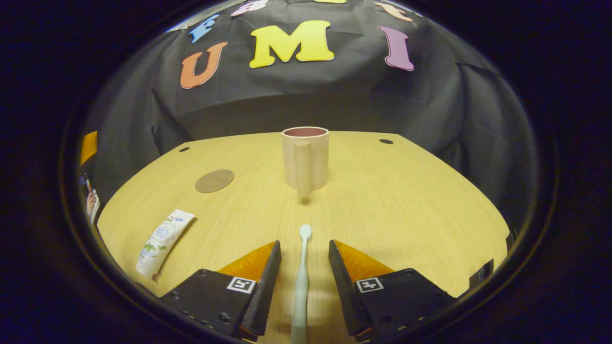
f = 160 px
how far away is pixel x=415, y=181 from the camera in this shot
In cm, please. The camera is 27.7 cm from pixel x=415, y=181.
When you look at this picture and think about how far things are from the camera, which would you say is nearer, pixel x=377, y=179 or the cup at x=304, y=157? the cup at x=304, y=157
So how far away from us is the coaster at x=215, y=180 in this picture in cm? It's 28.9 cm away.
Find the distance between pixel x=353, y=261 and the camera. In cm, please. Close to 10.3 cm.
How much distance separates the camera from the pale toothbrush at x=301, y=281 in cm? I'd estimate 11.6 cm.
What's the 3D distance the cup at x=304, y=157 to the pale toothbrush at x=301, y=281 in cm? Roughly 16.0 cm in a straight line.
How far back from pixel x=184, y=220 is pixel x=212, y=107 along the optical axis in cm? Pixel x=212, y=107 is farther by 37.2 cm.
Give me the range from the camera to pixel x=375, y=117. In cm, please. Somewhere near 58.0 cm.
